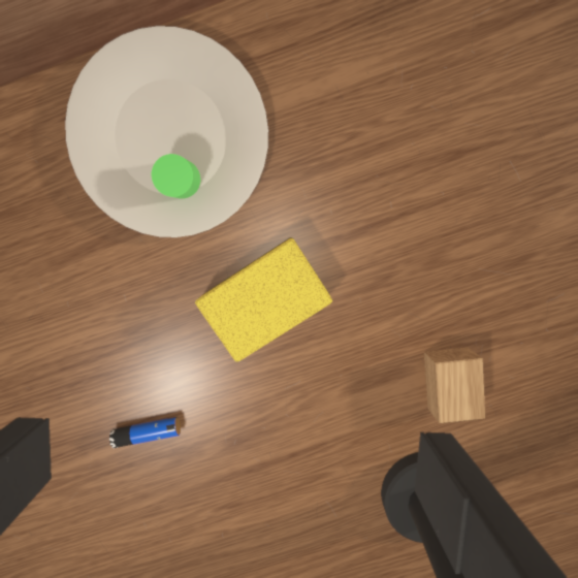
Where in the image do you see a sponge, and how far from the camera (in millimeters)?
(263, 299), 383 millimeters

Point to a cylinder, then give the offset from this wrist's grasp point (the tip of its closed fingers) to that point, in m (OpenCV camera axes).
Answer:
(175, 177), offset (-0.079, -0.141, 0.240)

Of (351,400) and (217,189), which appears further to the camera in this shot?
(351,400)

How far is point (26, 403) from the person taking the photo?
17.21 inches

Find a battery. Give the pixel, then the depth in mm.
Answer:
(145,432), 423 mm

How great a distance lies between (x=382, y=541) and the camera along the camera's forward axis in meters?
0.46

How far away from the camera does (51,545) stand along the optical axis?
461 millimetres

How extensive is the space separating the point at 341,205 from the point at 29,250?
29.4 cm

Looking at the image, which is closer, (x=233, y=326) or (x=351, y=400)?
(x=233, y=326)

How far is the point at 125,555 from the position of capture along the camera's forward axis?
1.519 ft

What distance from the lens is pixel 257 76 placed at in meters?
0.39

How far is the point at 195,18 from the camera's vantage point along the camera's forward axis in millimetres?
383

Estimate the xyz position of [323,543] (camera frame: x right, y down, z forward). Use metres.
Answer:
(0.036, 0.266, 0.461)

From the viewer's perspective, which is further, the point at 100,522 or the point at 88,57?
the point at 100,522

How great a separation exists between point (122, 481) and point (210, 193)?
11.95 inches

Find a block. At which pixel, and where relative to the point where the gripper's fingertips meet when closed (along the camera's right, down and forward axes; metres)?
[454, 385], offset (0.164, 0.039, 0.270)

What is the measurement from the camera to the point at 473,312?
1.387ft

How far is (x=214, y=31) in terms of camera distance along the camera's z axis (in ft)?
1.26

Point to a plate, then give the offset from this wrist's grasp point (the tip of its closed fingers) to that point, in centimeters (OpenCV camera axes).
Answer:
(162, 115), offset (-9.7, -20.2, 26.4)

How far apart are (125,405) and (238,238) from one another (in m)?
0.20

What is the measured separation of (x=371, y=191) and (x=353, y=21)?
0.15 m

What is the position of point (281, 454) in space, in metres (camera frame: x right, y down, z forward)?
(-0.008, 0.167, 0.445)
